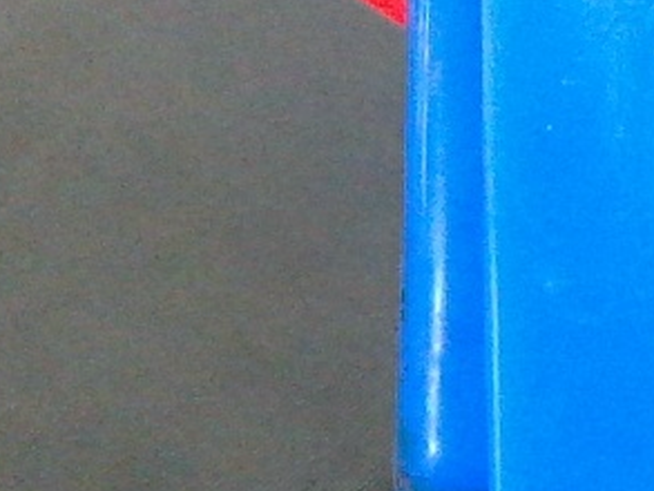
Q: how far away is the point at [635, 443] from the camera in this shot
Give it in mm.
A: About 61 millimetres
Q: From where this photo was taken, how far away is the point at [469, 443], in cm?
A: About 7.4 centimetres
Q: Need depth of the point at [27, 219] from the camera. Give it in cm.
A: About 46.9 centimetres
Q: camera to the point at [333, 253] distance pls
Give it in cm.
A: About 42.7 centimetres
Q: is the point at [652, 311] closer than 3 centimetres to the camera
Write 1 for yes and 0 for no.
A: 0
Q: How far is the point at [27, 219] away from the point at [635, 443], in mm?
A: About 440 millimetres
